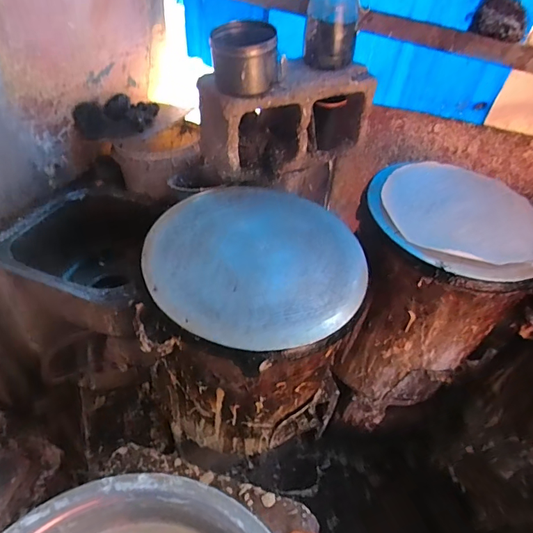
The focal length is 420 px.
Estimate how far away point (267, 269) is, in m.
0.712
